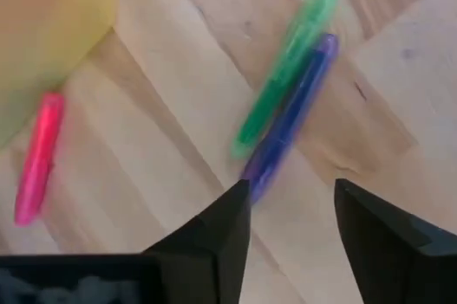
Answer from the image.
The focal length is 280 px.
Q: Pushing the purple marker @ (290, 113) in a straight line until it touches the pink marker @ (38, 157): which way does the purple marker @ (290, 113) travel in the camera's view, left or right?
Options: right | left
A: left
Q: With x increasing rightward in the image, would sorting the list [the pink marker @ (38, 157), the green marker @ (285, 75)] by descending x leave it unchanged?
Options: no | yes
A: no
